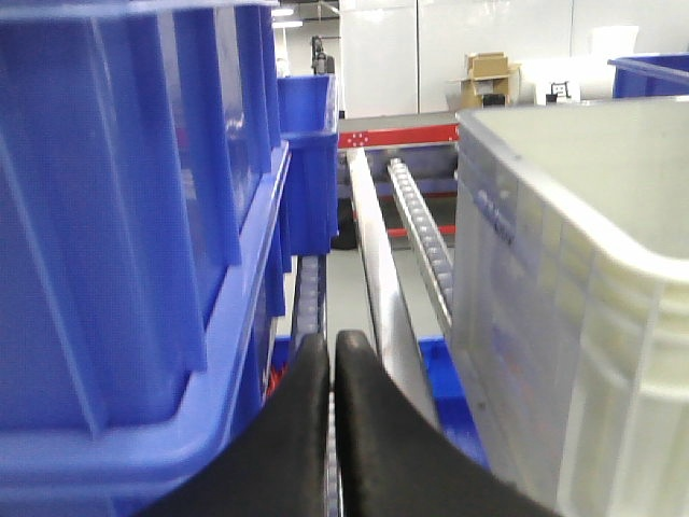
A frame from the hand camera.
Work out how far the spot at (585,462) is from the camera's viewpoint. -> The camera is 24.5 cm from the spot at (585,462).
Figure out the depth difference between the spot at (478,358) and the closer spot at (100,443) -> Roughly 23.9 cm.
Need depth of the spot at (74,154) from the camera. -> I'd estimate 16.8 cm.
Of the spot at (679,175) and the spot at (70,100), which sits deeper in the scene? -> The more distant is the spot at (679,175).
Distance of the spot at (268,224) from the lens? -> That's 39.1 cm.
Judging from the image, how far is the spot at (70,100) from the spot at (478,358)? -> Best guess: 36.8 cm.
